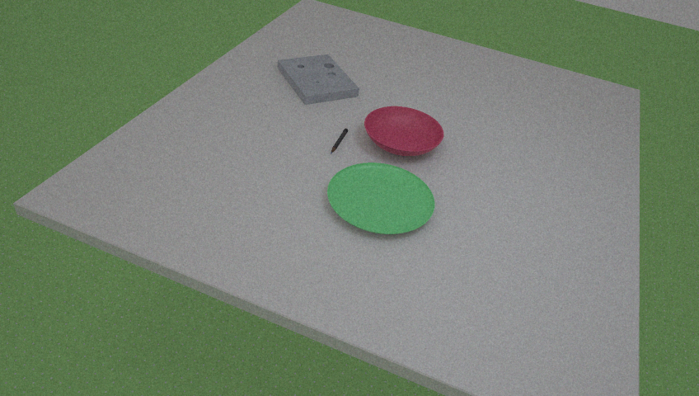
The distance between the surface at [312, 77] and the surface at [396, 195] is 0.44 m.
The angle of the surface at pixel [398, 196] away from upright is 90°.
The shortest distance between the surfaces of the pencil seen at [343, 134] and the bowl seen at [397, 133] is 0.05 m.
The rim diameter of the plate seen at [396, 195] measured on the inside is 0.21 m.
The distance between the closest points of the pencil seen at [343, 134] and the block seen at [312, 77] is 0.13 m.
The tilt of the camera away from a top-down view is 50°.
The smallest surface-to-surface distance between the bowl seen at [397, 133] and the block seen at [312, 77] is 0.12 m.
